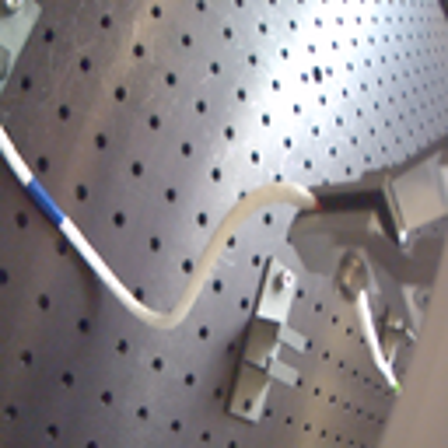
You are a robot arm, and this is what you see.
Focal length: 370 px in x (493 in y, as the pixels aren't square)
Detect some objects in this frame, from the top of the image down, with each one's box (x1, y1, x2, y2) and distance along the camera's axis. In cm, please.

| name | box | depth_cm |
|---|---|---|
| metal plate | [0, 0, 448, 448] | 21.1 |
| silver metal bracket | [228, 259, 308, 424] | 25.7 |

